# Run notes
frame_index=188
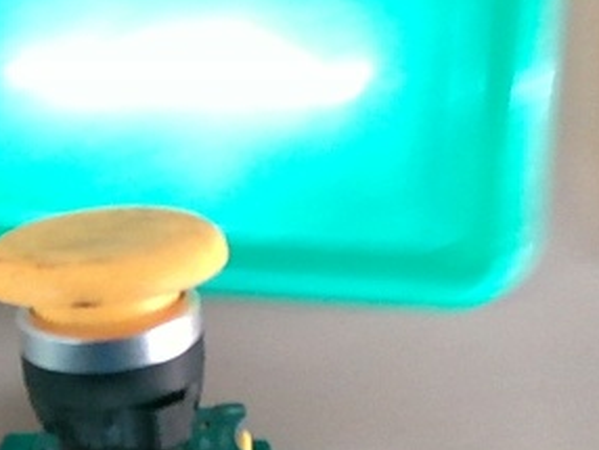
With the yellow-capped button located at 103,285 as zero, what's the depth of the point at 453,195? Close to 21.7 centimeters.
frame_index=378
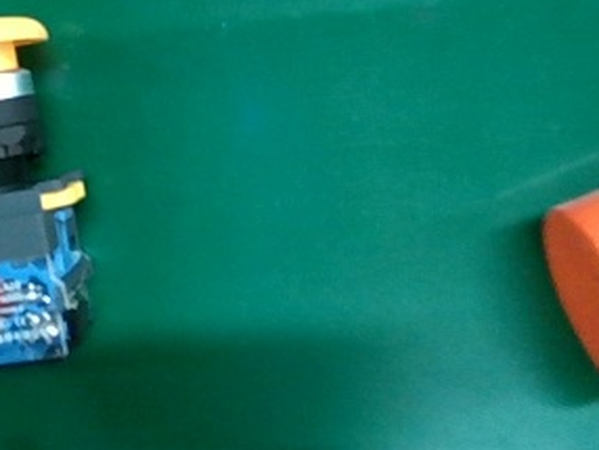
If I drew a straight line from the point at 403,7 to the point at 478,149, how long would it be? Close to 3.8 centimeters.
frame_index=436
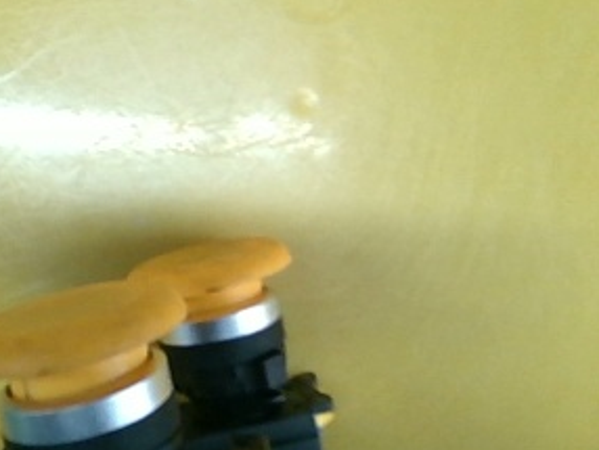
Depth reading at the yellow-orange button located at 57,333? I'd say 12.7 centimeters.
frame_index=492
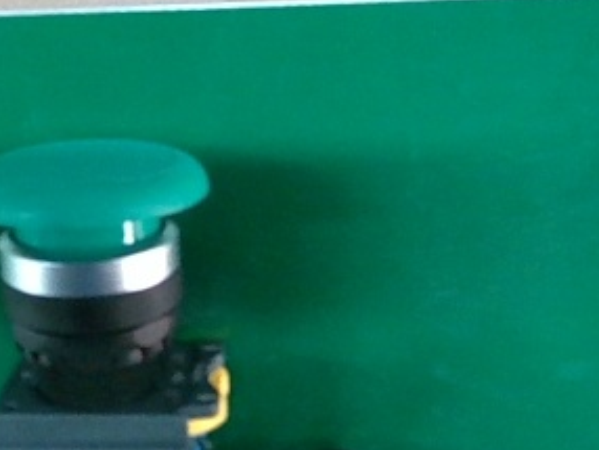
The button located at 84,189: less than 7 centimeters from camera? no
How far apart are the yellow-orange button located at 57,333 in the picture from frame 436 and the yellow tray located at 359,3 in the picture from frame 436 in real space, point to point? Estimated: 12.4 centimeters.
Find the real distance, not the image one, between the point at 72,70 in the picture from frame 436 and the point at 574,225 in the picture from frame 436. roughly 13.7 centimeters
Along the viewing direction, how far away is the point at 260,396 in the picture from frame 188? About 33.1 centimeters from the camera.
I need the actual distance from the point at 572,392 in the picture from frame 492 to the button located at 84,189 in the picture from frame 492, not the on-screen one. 9.6 centimeters or so.
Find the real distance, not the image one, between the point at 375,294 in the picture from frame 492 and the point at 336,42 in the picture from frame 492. Around 4.5 centimeters, point to point.
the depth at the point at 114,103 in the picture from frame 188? The depth is 30.9 centimeters.
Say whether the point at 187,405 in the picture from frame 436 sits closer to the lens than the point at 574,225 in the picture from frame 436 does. yes
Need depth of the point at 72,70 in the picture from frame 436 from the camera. Looks like 19.8 centimeters.
